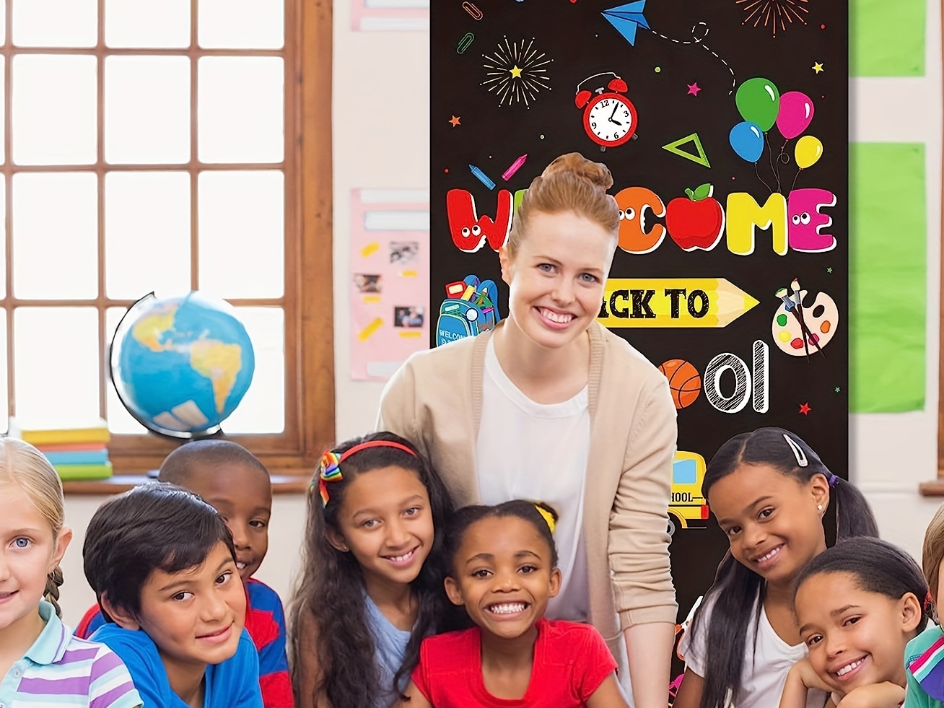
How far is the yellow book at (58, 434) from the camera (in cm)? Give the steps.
Edge pixels: (18, 437), (110, 434)
Physical size ~ 26.8 cm
Size in the image = sqrt((110 - 18)**2 + (437 - 434)**2) = 92 px
Focal length ~ 1150 px
Distance from the camera = focal length * physical size / size in the image = 1150 * 26.8 / 92 = 335.0 cm
